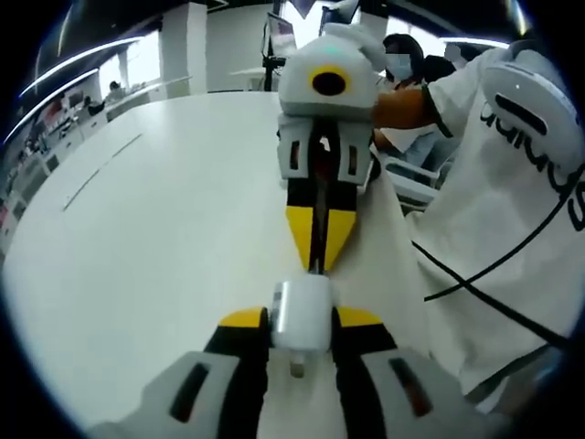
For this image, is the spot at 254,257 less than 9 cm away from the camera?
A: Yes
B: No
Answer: B: No
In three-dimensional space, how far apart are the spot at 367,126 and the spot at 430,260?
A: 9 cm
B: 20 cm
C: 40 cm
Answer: B: 20 cm
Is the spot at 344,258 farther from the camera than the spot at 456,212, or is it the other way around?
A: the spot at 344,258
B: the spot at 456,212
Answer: B: the spot at 456,212
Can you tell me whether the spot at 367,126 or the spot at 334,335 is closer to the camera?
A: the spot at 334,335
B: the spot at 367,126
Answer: A: the spot at 334,335
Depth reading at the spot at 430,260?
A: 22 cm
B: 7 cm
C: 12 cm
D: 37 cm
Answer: A: 22 cm
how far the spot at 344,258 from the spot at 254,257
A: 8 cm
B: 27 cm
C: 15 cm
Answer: A: 8 cm
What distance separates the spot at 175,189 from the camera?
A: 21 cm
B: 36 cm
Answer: A: 21 cm
